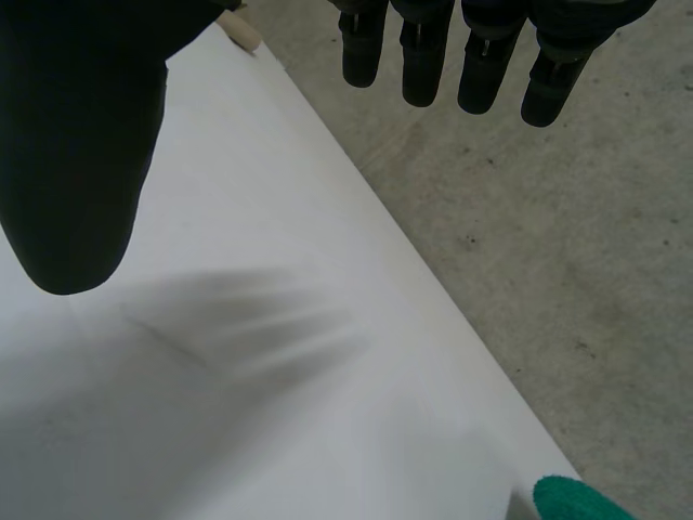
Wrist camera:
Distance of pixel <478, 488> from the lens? about 33.2 cm
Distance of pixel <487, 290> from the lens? about 62.2 cm
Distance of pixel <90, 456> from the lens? about 14.6 cm
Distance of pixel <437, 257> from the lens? about 65.6 cm
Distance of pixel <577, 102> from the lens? about 56.6 cm
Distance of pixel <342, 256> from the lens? about 41.9 cm
